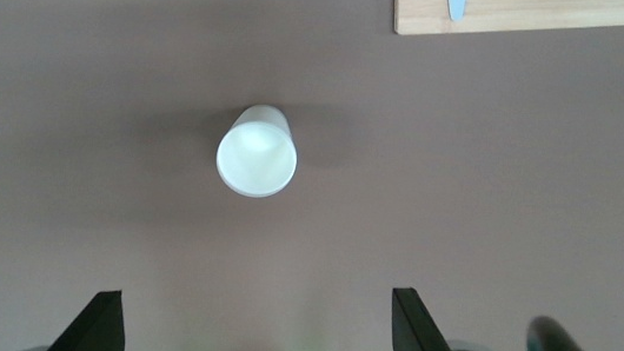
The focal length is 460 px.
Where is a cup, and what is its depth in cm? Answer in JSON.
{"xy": [257, 158], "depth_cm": 47.7}
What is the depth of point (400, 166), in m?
0.524
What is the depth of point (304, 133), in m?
0.511
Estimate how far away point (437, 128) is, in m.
0.506
